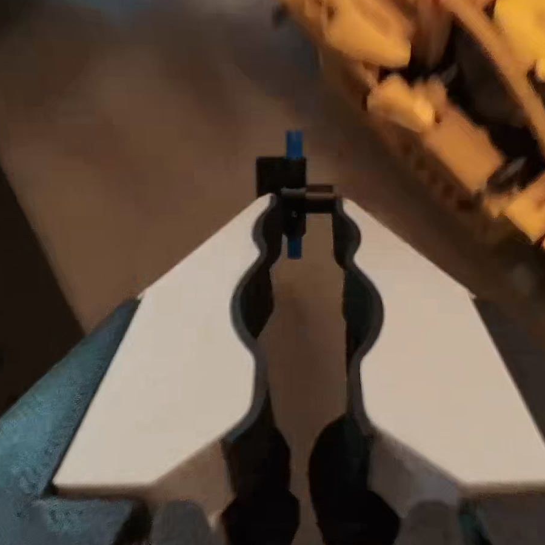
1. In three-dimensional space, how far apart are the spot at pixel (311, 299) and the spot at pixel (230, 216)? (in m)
~0.051 meters
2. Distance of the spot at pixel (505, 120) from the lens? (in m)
0.159 meters.
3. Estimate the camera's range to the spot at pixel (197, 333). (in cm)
It's about 8.9 centimeters away.
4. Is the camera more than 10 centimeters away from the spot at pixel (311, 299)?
yes
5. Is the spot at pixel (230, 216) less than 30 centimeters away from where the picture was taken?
yes
